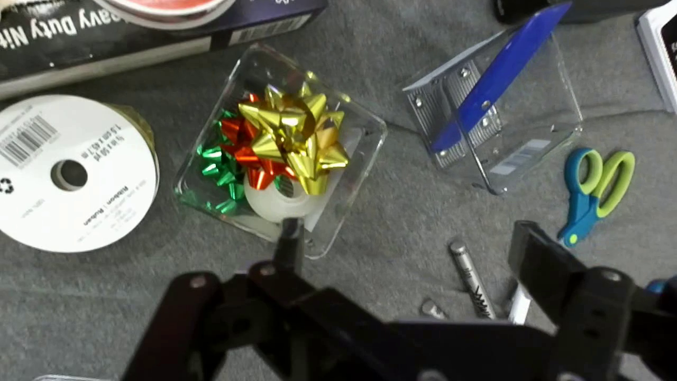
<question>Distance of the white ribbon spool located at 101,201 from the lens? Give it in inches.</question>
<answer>9.9 inches</answer>
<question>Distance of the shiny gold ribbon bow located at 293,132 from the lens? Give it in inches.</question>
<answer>8.7 inches</answer>
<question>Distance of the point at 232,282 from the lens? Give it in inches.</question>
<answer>4.6 inches</answer>
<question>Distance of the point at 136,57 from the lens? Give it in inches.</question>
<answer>9.1 inches</answer>
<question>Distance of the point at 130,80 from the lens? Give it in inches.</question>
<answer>10.4 inches</answer>
